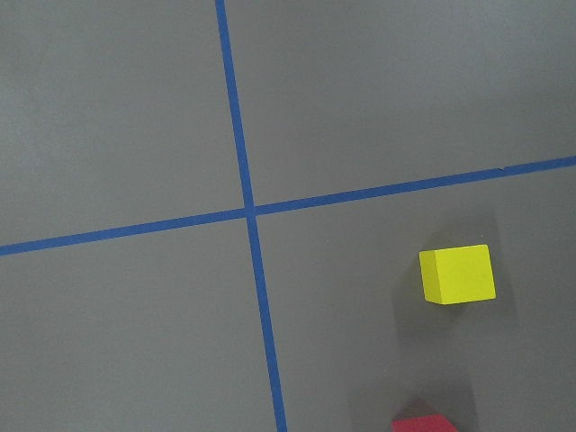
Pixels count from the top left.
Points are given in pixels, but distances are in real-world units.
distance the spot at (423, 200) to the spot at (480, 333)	14.5 centimeters.
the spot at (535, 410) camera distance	41.1 centimeters.
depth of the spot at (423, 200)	43.4 centimeters.
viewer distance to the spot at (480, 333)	42.0 centimeters.
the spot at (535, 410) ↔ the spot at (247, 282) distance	31.2 centimeters.
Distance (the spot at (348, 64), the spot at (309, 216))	17.0 centimeters.
